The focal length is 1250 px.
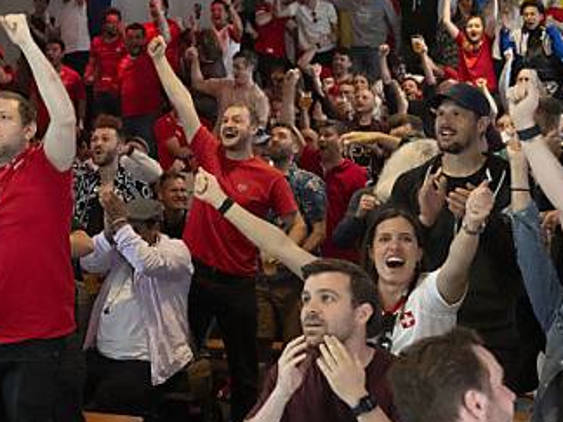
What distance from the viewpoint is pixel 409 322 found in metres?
3.86

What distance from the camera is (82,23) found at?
42.3ft

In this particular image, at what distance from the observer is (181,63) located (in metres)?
11.2

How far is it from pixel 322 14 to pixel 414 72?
1.01 meters

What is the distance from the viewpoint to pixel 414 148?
16.8 ft

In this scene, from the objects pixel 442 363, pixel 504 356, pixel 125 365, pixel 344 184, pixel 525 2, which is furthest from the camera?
pixel 525 2

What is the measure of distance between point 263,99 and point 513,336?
4020 mm

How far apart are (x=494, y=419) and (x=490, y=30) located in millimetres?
9019

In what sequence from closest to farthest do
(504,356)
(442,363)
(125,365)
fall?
(442,363), (504,356), (125,365)

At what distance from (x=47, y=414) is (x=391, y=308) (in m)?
1.26

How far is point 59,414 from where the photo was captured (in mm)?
4938

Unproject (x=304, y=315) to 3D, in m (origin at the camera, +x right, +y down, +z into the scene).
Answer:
(0.05, 0.26, 3.16)

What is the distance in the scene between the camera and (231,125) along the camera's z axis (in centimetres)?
638

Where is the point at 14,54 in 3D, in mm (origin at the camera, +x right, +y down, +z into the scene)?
(-3039, -1788, 14049)

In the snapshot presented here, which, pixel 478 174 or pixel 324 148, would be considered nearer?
pixel 478 174

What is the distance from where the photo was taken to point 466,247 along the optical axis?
12.1 ft

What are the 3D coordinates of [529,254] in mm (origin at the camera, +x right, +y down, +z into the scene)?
(675, 117, 3637)

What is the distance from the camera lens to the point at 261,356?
7.15 m

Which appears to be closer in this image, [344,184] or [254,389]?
[254,389]

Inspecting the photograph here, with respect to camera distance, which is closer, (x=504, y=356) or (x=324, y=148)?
(x=504, y=356)

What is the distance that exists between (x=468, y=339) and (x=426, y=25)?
9.96 meters

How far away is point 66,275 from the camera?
4438mm

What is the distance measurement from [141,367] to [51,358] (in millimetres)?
1426
